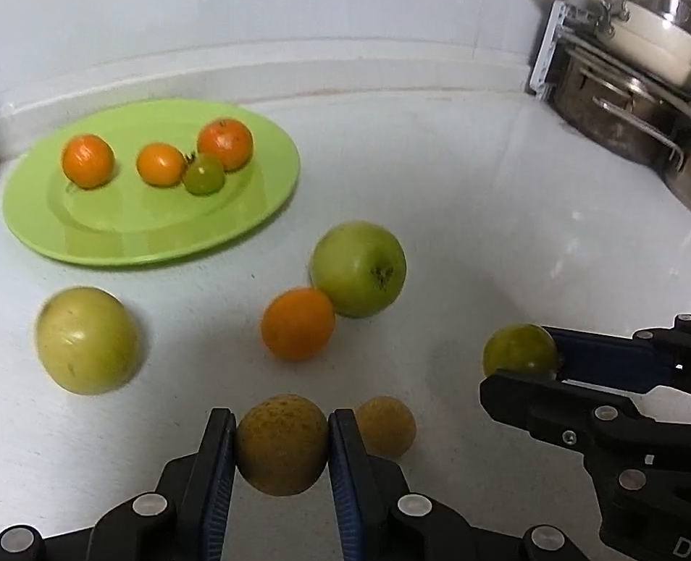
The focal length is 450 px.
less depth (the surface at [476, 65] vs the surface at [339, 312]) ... surface at [339, 312]
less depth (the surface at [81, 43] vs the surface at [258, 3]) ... surface at [81, 43]
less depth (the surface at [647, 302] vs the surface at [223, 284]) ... surface at [223, 284]
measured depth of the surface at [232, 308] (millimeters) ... 236
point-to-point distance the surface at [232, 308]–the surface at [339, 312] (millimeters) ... 58
